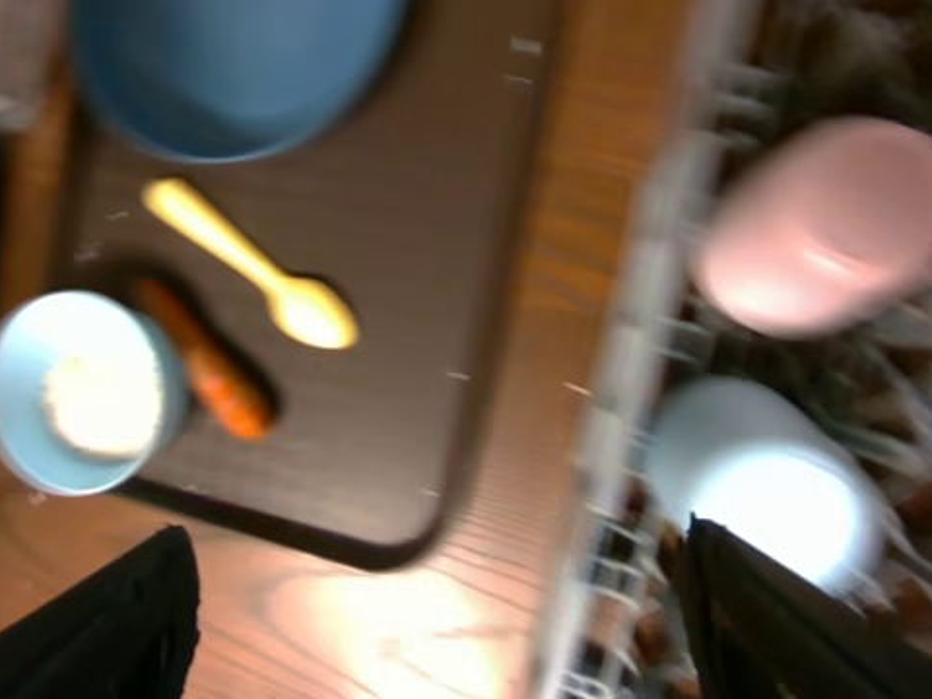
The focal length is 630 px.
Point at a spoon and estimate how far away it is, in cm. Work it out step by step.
Pixel: (307, 309)
Opposite edges: (162, 178), (347, 347)
Size in the image = sqrt((347 - 162)^2 + (347 - 178)^2) = 251 px
Actual size ≈ 15.9 cm
Distance = focal length * actual size / size in the image = 630 * 15.9 / 251 = 39.9 cm
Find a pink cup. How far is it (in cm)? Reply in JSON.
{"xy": [843, 226], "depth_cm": 20.7}
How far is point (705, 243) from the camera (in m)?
0.275
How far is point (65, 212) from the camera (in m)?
0.416
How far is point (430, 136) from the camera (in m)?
0.366
